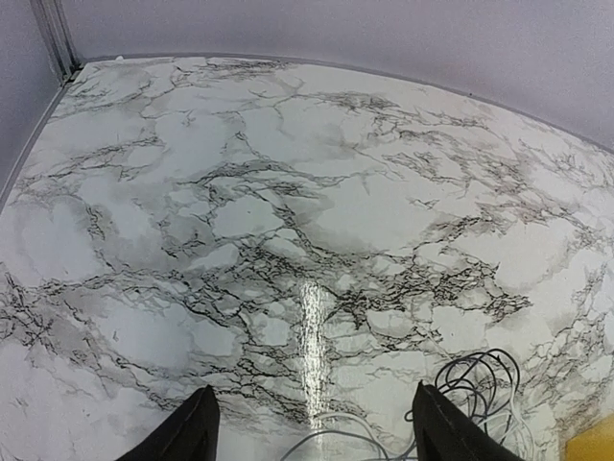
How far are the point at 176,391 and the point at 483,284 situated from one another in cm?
27.5

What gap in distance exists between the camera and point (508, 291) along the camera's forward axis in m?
0.28

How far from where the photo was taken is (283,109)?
1.105ft

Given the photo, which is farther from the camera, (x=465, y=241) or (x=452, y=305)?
(x=465, y=241)

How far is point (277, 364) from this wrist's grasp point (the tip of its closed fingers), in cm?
13.2

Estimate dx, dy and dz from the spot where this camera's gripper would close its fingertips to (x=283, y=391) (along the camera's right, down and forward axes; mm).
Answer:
(-22, 55, 116)

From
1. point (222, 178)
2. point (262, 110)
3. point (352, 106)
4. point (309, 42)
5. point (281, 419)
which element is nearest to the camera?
point (281, 419)

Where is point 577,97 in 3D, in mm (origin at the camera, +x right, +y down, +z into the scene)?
(487, -257, 422)

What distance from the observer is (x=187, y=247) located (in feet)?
0.81

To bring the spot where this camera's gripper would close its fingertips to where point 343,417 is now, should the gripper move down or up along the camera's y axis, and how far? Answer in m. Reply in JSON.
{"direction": "down", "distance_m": 0.075}

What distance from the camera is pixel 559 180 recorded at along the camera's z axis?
0.38 m

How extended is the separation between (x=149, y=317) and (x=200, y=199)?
10.9 centimetres

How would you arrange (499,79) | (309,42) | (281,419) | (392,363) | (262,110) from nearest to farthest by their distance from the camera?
1. (281,419)
2. (392,363)
3. (262,110)
4. (309,42)
5. (499,79)

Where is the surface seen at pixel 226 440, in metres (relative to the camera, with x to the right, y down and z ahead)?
(-0.059, 0.138, 0.186)

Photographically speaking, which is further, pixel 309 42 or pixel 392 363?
pixel 309 42

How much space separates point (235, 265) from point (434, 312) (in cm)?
16.7

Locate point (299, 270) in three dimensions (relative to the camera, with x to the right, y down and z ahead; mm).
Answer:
(-10, 26, 254)

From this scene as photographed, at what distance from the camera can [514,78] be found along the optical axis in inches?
16.31

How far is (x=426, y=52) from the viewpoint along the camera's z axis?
0.40m

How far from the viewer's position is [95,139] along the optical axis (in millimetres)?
281

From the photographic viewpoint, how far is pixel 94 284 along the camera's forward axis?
217 mm

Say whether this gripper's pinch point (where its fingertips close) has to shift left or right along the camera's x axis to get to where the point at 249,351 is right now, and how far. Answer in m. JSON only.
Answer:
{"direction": "left", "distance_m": 0.046}

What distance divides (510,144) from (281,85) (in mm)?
325

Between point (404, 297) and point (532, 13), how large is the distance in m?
0.44

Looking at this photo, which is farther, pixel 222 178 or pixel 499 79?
pixel 499 79

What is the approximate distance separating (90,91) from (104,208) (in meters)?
0.19

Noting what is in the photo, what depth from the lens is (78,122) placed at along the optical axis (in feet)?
0.94
